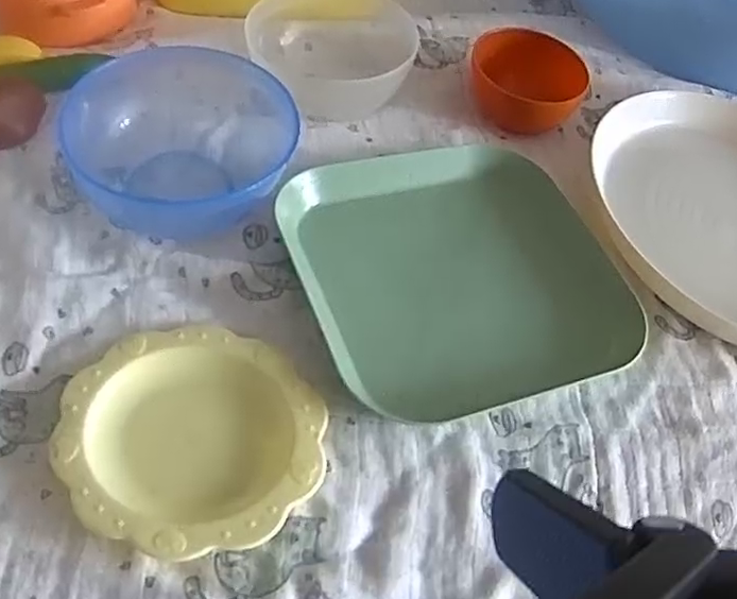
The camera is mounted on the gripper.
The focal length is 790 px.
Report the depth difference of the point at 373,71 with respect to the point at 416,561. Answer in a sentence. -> The gap is 17.2 cm.
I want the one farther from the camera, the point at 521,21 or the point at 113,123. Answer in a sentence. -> I'd go with the point at 521,21.
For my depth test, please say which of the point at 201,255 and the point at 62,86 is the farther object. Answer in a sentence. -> The point at 62,86 is further away.
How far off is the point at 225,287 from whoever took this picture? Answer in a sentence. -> Its depth is about 32.5 cm.
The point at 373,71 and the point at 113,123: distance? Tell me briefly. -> 15.7 cm
